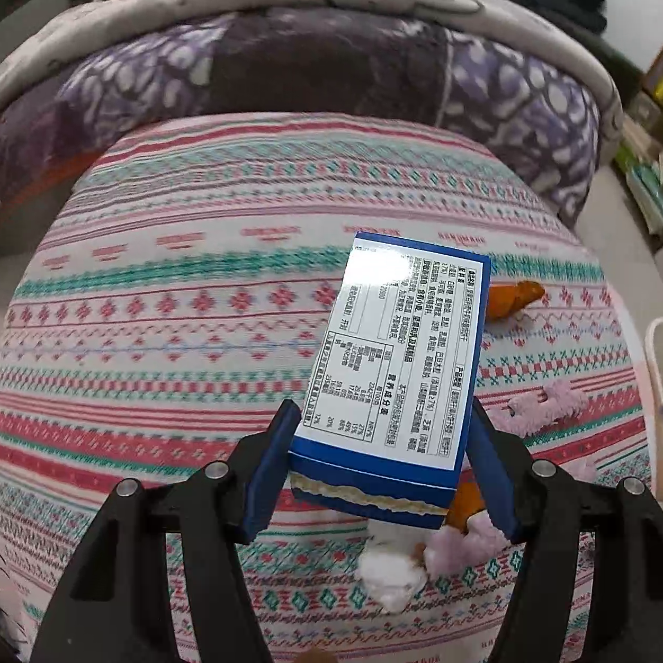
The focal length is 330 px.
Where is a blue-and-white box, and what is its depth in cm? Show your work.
Location: (398, 356)
Opposite edges: (315, 361), (467, 398)
Apparent span = sqrt((467 - 315)^2 + (398 - 361)^2) = 156 px
True span: about 5.3 cm
Depth = focal length * true span / apparent span = 330 * 5.3 / 156 = 11.2 cm
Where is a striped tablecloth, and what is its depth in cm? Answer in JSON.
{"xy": [175, 345], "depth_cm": 18.2}
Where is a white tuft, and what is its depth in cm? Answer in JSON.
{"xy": [392, 573], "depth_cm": 12.1}
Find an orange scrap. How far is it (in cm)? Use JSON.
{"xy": [514, 301], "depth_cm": 20.8}
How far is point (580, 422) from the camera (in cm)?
20.8
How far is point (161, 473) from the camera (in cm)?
15.2
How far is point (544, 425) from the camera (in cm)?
19.2
